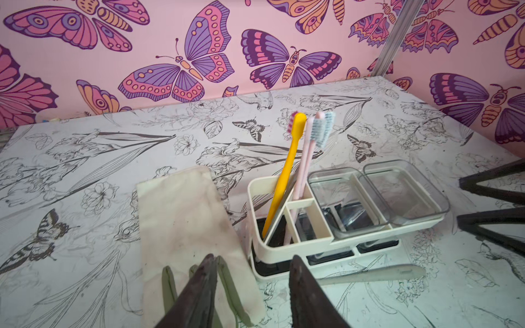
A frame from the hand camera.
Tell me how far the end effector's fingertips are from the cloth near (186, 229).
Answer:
20.9 centimeters
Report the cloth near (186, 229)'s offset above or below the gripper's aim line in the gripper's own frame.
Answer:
down: 12.0 centimeters
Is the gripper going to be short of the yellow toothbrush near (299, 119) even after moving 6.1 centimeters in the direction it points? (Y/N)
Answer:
Y
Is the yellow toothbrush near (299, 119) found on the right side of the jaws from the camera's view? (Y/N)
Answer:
Y
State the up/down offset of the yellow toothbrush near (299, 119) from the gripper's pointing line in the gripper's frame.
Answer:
up: 4.3 centimeters
